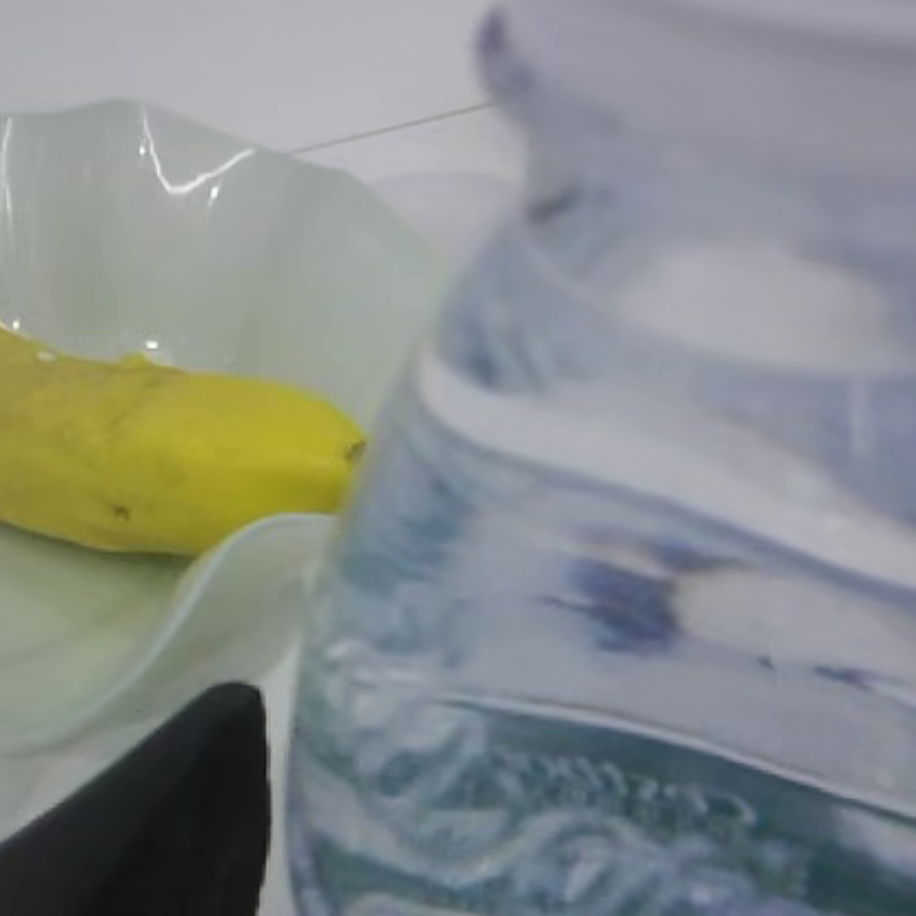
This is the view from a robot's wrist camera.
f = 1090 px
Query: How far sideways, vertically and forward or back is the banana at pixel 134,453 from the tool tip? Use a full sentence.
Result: Relative to the jaws and in their own frame, the banana at pixel 134,453 is 0.086 metres left, 0.000 metres up and 0.098 metres forward.
